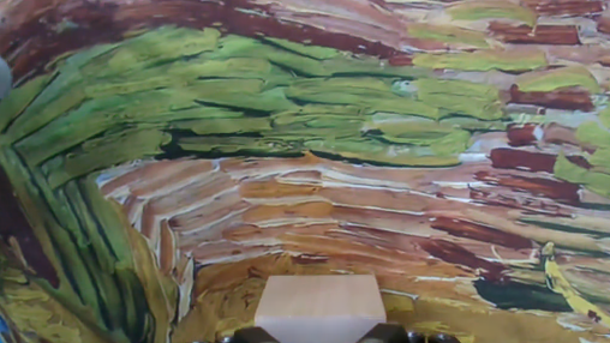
From where this photo was taken, how far away is pixel (293,234)?
Options: 25.0 inches | 53.4 inches | 11.7 inches
11.7 inches
Please tell me the depth of pixel (115,212) as seen from the camera.
Options: 11.8 inches | 17.5 inches
11.8 inches
the depth at pixel (446,70)?
Options: 11.3 inches | 22.1 inches | 43.5 inches
11.3 inches
